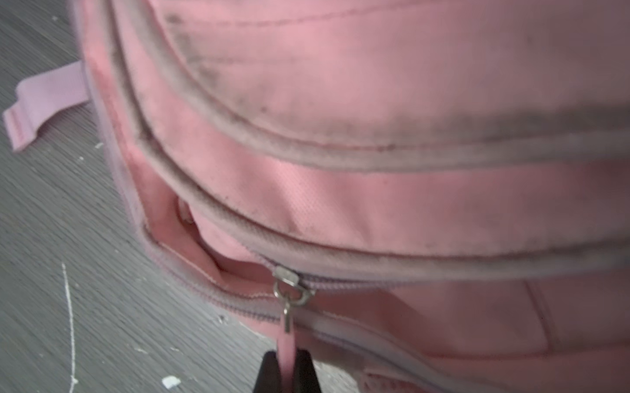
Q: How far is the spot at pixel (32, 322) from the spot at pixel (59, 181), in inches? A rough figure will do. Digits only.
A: 4
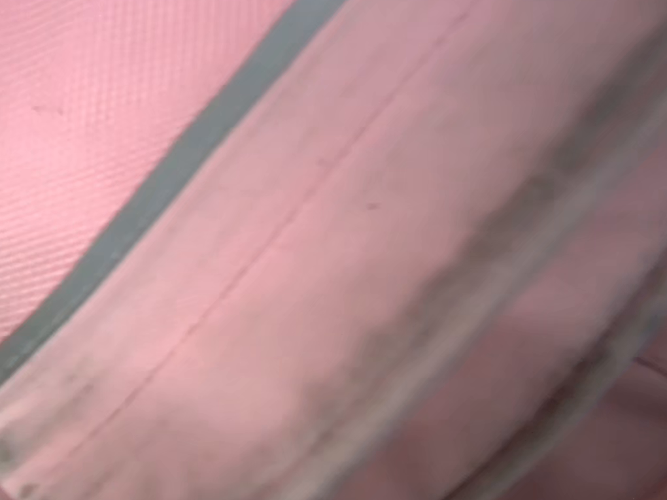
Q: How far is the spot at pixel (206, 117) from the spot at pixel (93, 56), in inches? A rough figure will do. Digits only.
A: 1
